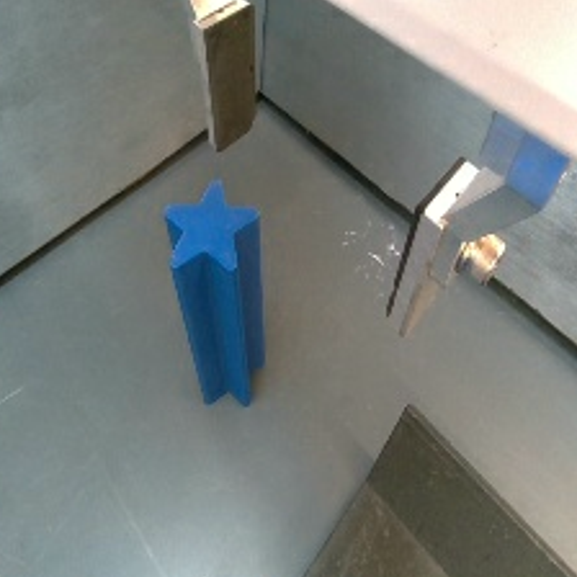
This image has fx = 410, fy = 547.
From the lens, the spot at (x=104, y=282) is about 291 millimetres away.
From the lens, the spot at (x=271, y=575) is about 205 millimetres away.
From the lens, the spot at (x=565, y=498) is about 226 millimetres away.
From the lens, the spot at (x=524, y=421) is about 247 millimetres away.
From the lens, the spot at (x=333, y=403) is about 250 millimetres away.
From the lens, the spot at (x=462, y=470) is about 196 millimetres away.
